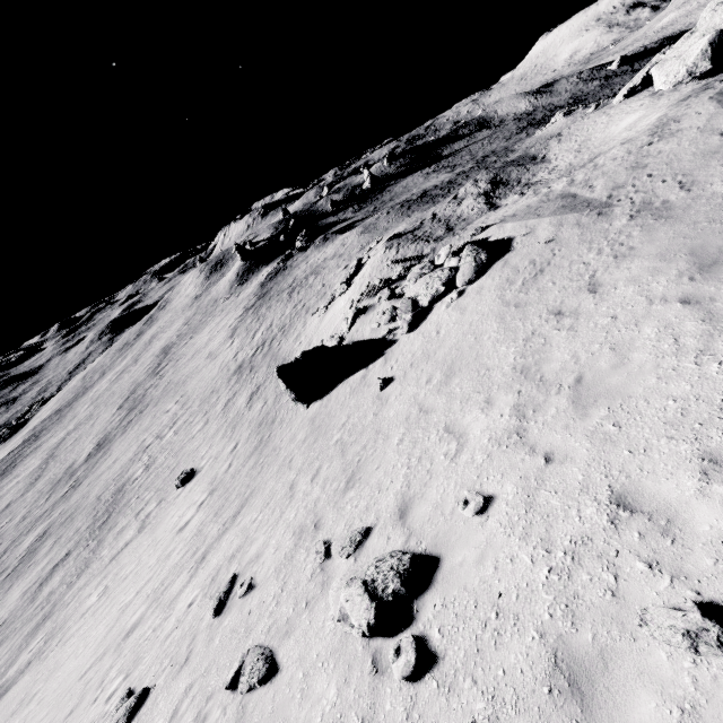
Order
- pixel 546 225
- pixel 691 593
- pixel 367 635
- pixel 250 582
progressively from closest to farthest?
1. pixel 691 593
2. pixel 367 635
3. pixel 250 582
4. pixel 546 225

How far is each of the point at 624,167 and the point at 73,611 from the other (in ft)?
96.7

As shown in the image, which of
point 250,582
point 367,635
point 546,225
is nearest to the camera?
point 367,635

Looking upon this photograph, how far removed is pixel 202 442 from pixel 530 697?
2415cm

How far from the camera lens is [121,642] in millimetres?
11758

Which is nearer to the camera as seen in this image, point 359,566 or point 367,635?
point 367,635

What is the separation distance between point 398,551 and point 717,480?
15.7 ft

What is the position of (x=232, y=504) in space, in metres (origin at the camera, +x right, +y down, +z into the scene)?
(-5.23, 5.78, 14.62)

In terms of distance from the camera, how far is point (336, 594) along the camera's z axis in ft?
22.0

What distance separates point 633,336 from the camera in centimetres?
712

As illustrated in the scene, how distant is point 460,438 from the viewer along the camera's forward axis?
26.8 ft

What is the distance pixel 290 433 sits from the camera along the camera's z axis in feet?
52.7

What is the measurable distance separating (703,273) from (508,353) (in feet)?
13.1

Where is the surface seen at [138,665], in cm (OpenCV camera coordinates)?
(-612, 835, 991)

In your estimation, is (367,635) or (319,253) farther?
(319,253)

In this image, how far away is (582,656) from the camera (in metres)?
3.81

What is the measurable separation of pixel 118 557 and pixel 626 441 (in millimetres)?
23087

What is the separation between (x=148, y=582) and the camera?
1415 centimetres

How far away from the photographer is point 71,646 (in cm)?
1416

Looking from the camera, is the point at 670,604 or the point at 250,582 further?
the point at 250,582

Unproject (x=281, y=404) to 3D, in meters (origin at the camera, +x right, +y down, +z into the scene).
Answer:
(-4.37, 2.39, 19.84)

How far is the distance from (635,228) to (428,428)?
302 inches

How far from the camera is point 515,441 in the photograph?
6914 mm
